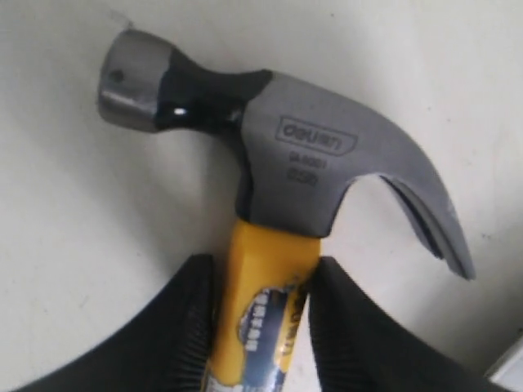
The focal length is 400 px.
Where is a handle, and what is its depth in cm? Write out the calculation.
Location: (271, 263)
Endpoints: (221, 305), (299, 321)
Apparent span = √((299 - 221)² + (321 - 305)²) = 80 px
True span ≈ 2.1 cm
Depth = focal length × true span / apparent span = 400 × 2.1 / 80 = 10.5 cm
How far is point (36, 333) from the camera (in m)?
0.117
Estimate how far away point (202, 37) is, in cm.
10.5
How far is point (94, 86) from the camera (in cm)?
10.4
